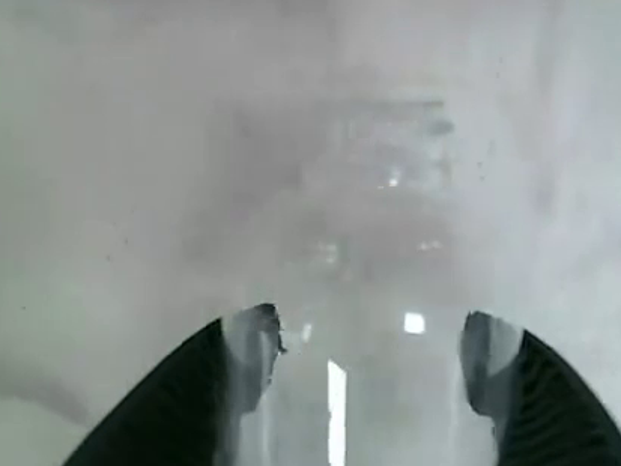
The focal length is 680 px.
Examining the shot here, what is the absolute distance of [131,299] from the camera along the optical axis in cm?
15.0

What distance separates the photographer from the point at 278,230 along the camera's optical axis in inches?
5.66

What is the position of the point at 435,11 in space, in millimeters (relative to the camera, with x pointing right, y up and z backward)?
(24, 42, -128)

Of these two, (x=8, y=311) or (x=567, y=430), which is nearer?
(x=567, y=430)

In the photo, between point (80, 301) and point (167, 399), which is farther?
point (80, 301)

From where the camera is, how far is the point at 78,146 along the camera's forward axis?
0.142 m

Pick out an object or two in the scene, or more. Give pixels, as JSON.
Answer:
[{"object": "clear topless bottle", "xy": [382, 274]}]

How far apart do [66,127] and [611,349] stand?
0.398 feet

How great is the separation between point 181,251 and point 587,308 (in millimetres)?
86

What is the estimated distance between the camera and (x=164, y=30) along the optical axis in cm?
13.5

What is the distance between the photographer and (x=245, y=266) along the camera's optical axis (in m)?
0.147

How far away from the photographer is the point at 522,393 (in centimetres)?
10.7

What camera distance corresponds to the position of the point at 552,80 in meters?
0.129

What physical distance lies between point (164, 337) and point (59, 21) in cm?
6.7

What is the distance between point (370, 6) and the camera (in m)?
0.130

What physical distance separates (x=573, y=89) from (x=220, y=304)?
85 millimetres

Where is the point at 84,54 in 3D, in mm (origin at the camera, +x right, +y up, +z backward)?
(-44, 35, -138)
